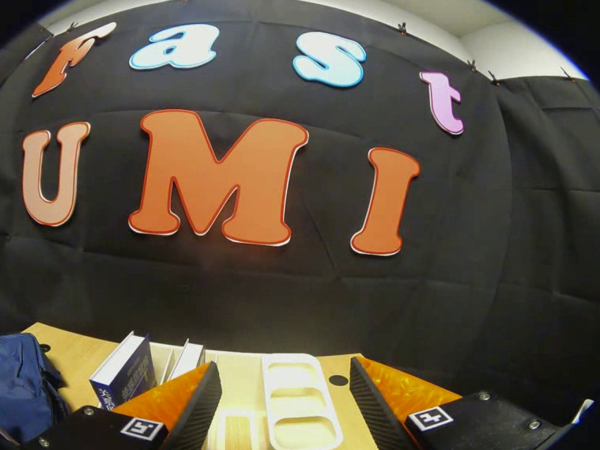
Question: Looking at this photo, what's the depth of point <441, 348>? No need to be exact.
Answer: 693 mm.

Question: Distance of point <87, 324> from the lens? No need to be exact.
Answer: 471 mm.

Question: Estimate how far from the lens point <88, 268> is. No need to be exact.
Answer: 452 mm.

Question: the depth at point <244, 184>? No need to be exact.
Answer: 496 mm.

